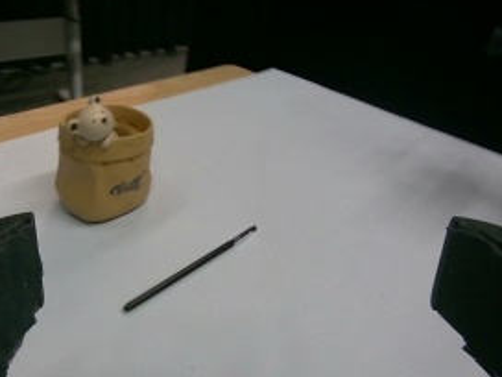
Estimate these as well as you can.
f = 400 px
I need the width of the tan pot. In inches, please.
around 2.9 in
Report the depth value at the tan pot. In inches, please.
around 12.6 in
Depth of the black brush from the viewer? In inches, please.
around 12.4 in
